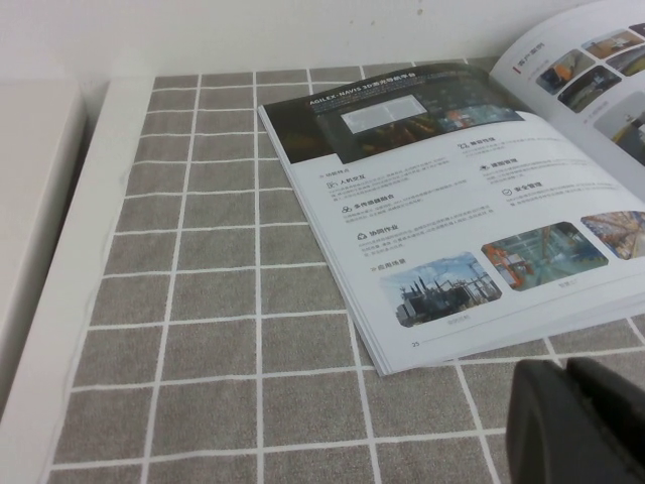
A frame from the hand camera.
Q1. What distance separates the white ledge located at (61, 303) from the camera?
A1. Roughly 13.5 inches.

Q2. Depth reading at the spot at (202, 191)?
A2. It's about 16.7 inches away.

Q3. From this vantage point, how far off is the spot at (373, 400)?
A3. I'd say 11.5 inches.

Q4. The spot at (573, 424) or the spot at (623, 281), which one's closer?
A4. That's the spot at (573, 424).

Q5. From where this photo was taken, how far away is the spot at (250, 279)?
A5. Depth: 13.9 inches.

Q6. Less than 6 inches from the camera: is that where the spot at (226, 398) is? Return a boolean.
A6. False

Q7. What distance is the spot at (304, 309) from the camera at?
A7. The depth is 13.2 inches.

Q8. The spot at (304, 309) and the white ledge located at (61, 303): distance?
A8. Just about 5.4 inches.

